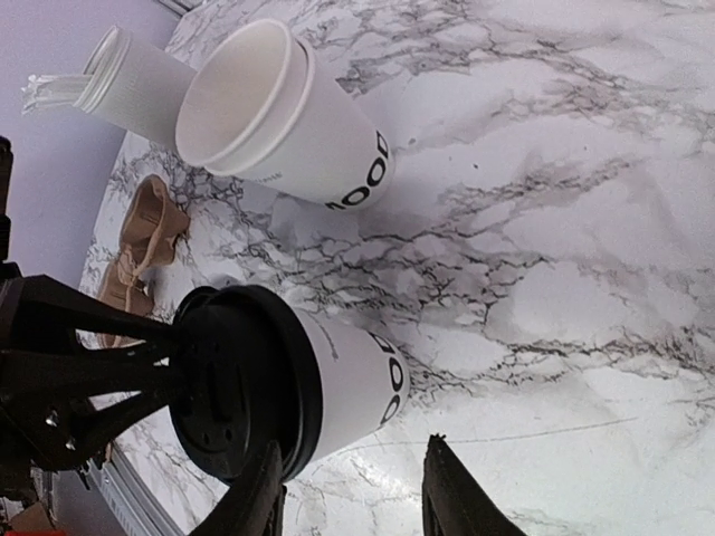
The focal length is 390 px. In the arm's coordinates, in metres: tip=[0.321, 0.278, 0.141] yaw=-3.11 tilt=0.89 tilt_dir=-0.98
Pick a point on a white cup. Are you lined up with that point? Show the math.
White cup: pixel (266, 120)
Spot straight below the gripper: (477, 407)
Gap right in the picture: about -0.047 m
Gap up in the picture: about 0.129 m
Picture right, in the arm's axes = (cos(yaw), sin(yaw)) = (cos(-3.11), sin(-3.11)) = (-1.000, -0.032)
Picture up, in the arm's axes = (-sin(yaw), cos(yaw)) = (0.032, -1.000)
Move = gap right * picture right + gap up * picture up = -0.047 * (-1.000, -0.032) + 0.129 * (0.032, -1.000) = (0.051, -0.127) m
New position = tip + move = (0.321, 0.278) + (0.051, -0.127) = (0.372, 0.151) m
Length of the move = sqrt(0.051^2 + (-0.127)^2) = 0.137 m
Lined up (within 0.02 m)? 0.137 >= 0.02, so no
